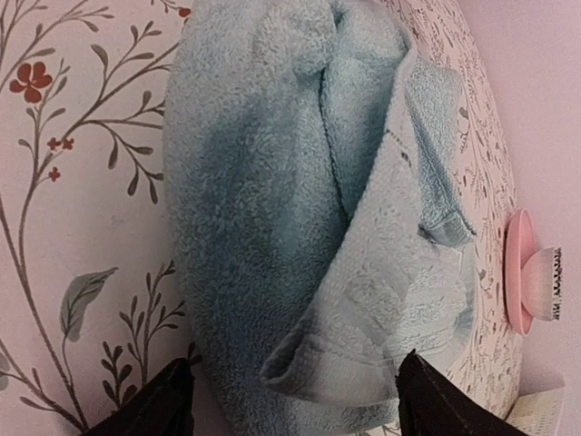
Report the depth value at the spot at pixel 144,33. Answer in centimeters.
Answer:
10.1
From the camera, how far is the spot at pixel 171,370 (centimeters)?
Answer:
8.2
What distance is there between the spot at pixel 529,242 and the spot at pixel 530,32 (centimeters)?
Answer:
40.7
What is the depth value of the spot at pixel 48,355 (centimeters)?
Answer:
6.9
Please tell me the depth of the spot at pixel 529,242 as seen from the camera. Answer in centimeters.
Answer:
42.3
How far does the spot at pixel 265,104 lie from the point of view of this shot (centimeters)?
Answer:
9.0
